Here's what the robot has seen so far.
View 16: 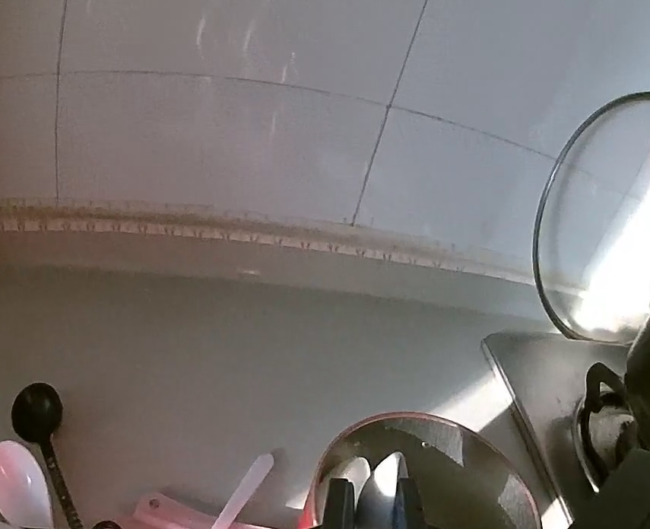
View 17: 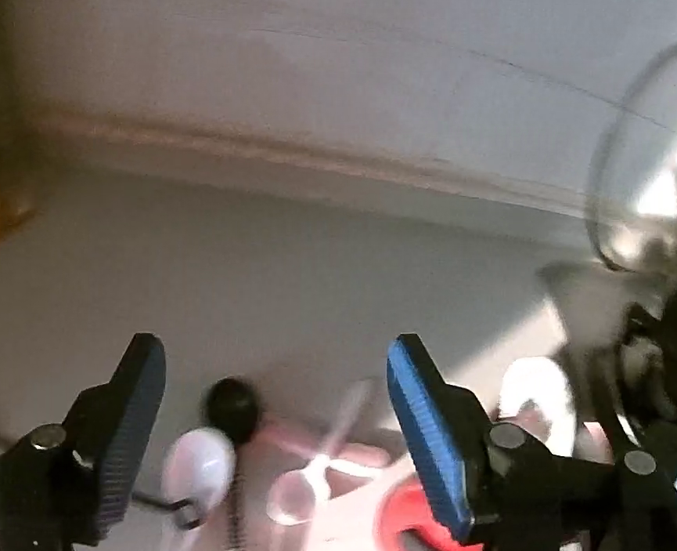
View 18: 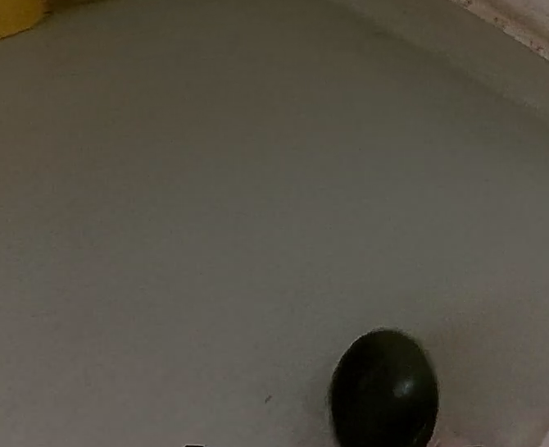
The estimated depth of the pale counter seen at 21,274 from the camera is 6.6 inches.
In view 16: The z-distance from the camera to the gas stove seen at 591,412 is 15.3 inches.
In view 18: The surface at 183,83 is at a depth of 9.5 inches.
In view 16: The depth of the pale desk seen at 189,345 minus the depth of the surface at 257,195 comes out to -2.6 inches.
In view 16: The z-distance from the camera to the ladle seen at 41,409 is 10.4 inches.
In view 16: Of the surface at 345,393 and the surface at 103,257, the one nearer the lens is the surface at 345,393.
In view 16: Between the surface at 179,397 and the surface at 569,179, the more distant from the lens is the surface at 569,179.
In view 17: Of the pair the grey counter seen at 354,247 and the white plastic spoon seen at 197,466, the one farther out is the grey counter.
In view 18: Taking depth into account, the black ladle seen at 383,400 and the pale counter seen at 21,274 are 5.3 inches apart.
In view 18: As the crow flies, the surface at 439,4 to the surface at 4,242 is 10.7 inches.
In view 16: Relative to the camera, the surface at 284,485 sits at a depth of 11.0 inches.
